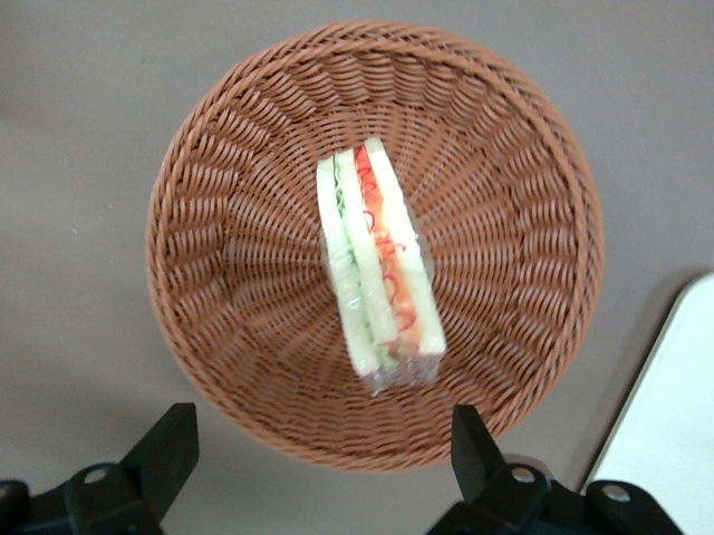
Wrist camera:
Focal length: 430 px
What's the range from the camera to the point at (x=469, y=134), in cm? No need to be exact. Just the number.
30
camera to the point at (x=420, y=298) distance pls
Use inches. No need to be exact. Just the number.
9
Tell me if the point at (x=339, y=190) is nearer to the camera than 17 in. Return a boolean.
True
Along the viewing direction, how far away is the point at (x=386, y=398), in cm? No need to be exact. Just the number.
34
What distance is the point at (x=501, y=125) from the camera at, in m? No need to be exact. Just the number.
0.27
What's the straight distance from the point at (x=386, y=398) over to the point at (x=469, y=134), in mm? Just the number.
206
